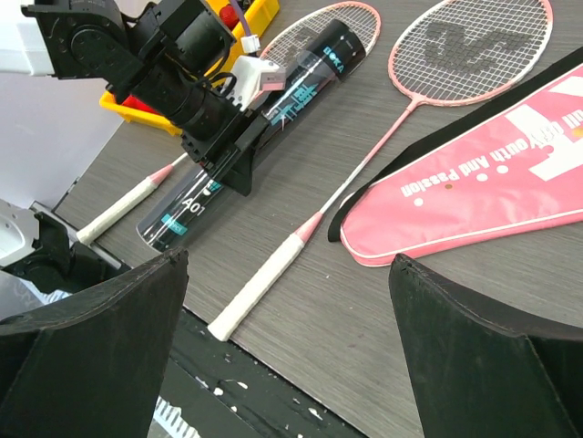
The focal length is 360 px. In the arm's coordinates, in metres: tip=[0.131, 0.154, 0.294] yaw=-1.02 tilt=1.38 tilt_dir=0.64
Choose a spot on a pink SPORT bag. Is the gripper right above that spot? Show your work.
Pink SPORT bag: pixel (501, 177)
Going straight down, the gripper lands at: (392, 351)
Error right in the picture ~ 0.146 m
Error up in the picture ~ 0.179 m
Picture right, in the arm's axes = (cos(yaw), sin(yaw)) = (cos(-1.02), sin(-1.02)) = (0.523, -0.852)
Picture up, in the arm's axes = (-sin(yaw), cos(yaw)) = (0.852, 0.523)
Move = error right * picture right + error up * picture up = 0.146 * (0.523, -0.852) + 0.179 * (0.852, 0.523) = (0.229, -0.031) m
New position = tip + move = (0.131, 0.154) + (0.229, -0.031) = (0.360, 0.123) m
Length of the move = sqrt(0.229**2 + (-0.031)**2) = 0.231 m
Lined up (within 0.02 m)? 0.231 >= 0.02, so no
